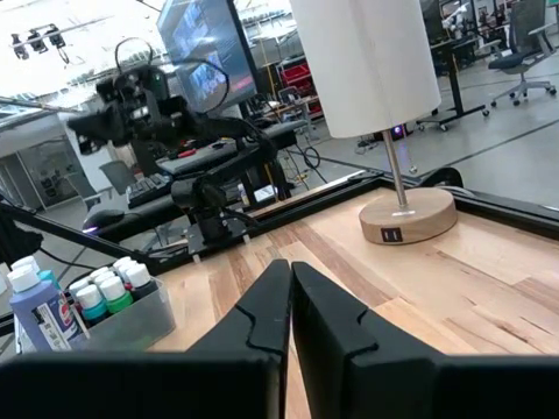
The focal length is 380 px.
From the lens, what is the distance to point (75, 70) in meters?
4.352

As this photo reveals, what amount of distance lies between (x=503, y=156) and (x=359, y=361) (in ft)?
12.441

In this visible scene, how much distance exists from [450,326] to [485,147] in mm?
3829

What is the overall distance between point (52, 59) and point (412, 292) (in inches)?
199.13

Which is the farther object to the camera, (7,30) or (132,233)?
(7,30)

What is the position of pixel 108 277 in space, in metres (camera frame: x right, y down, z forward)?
(-0.232, 0.093, 0.499)

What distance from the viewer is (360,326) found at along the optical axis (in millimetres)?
68

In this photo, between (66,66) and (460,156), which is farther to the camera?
(66,66)

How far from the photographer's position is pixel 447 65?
4.939 m

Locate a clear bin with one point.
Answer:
[134, 317]

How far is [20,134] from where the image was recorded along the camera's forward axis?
4189mm

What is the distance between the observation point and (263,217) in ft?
2.740

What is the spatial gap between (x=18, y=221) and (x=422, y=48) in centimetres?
73.6

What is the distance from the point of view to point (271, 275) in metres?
0.094

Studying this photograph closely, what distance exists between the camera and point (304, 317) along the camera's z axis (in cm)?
8.5

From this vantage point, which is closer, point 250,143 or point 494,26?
point 250,143

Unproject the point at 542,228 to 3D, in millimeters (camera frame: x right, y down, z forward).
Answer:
(313, 23, 471)

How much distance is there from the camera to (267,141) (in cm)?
91.9
